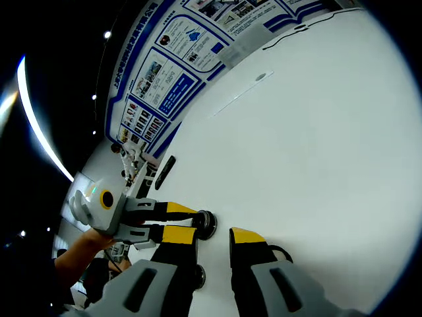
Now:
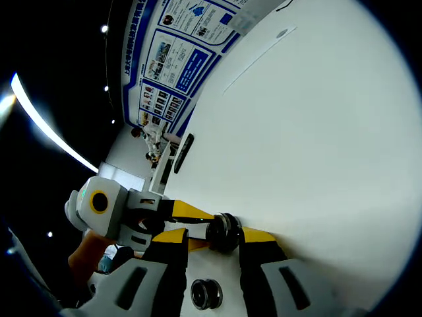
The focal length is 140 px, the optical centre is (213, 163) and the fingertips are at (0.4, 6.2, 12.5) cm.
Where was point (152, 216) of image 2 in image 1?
[149, 215]
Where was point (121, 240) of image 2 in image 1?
[119, 235]
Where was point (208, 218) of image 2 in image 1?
[193, 213]
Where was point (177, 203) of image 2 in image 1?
[169, 204]
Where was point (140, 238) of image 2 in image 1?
[138, 231]
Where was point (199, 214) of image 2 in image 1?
[187, 210]
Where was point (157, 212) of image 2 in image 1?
[153, 212]
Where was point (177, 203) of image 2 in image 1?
[170, 204]
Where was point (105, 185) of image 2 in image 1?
[112, 186]
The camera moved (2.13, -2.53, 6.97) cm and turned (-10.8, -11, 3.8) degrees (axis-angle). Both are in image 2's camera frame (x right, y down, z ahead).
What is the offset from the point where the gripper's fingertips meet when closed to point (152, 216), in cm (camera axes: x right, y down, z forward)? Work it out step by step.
Same point in image 1: (149, 215)
Lens distortion: large, but it has little effect on this depth
Corrected for the turn = (149, 215) rotated by (10.8, 11, -3.8) degrees = (184, 187)
Parallax in x = 184 - 152 = 32 px
Pixels from centre = 184 - 213 = -29 px
Depth = (focal length * move right - pixels from centre * move ahead) / parallax = (140 * 2.13 - (-29) * 6.97) / 32 = (298.2 - (-202.13)) / 32 = 500.33 / 32 = 15.6 cm
Right of the camera: about -7.7 cm
Down from the camera: about 6.7 cm
Offset = (right, down, depth) - fingertips = (-7.7, 6.7, 15.6) - (0.4, 6.2, 12.5) = (-8.1, 0.5, 3.1) cm
Between the fingers? no
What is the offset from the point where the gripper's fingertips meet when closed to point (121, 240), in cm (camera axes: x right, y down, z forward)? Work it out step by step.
Same point in image 1: (119, 235)
Lens distortion: too large to triangulate
Depth: about 13.2 cm
Right of the camera: about -12.0 cm
Down from the camera: about 9.9 cm
Offset = (right, down, depth) - fingertips = (-12.0, 9.9, 13.2) - (0.4, 6.2, 12.5) = (-12.4, 3.7, 0.7) cm
Between the fingers? no
